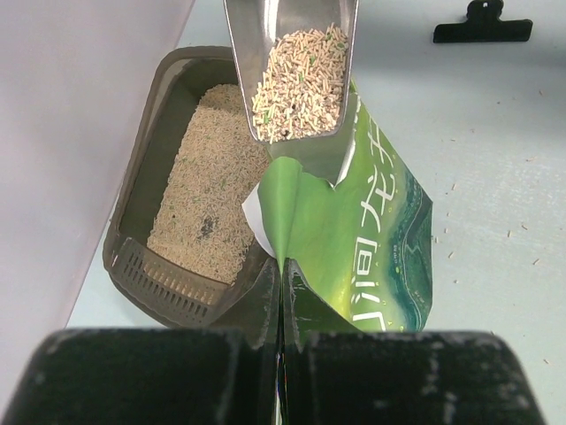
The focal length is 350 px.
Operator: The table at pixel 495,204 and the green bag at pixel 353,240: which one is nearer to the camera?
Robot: The green bag is in front.
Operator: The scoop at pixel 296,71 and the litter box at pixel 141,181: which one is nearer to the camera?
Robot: The scoop is in front.
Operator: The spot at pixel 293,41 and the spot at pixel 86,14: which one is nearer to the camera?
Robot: The spot at pixel 293,41 is in front.
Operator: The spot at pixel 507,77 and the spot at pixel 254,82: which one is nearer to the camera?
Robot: The spot at pixel 254,82 is in front.
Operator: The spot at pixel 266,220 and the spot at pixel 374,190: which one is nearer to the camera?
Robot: The spot at pixel 266,220 is in front.
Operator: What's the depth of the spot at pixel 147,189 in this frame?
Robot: The spot at pixel 147,189 sits about 0.500 m away.
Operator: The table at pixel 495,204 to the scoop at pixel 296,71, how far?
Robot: Just about 0.289 m.
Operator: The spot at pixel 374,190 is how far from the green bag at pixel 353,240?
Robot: Straight line: 0.043 m.
